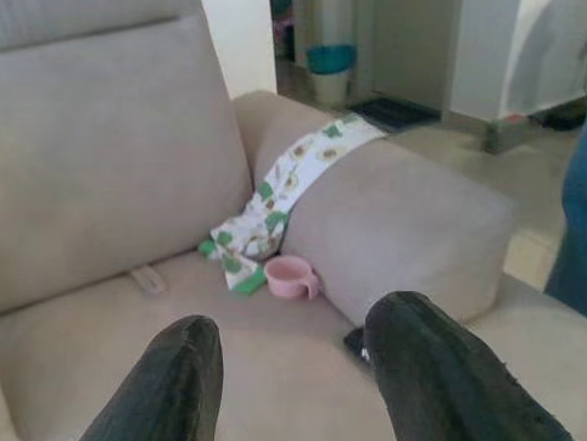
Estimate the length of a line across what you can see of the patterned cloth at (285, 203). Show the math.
True span ≈ 38.6 cm
Edges: (225, 272), (362, 117)
Apparent span = √((362 − 225)² + (272 − 117)²) = 207 px
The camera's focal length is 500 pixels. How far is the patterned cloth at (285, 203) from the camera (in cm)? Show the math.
Depth = focal length × true span ÷ apparent span = 500 × 38.6 ÷ 207 = 93.2 cm
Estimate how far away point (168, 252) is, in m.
0.94
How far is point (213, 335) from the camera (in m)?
0.10
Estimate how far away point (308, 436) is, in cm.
61.3
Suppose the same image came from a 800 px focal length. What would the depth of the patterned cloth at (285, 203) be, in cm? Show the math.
Depth = focal length × true span ÷ apparent span = 800 × 38.6 ÷ 207 = 149.2 cm
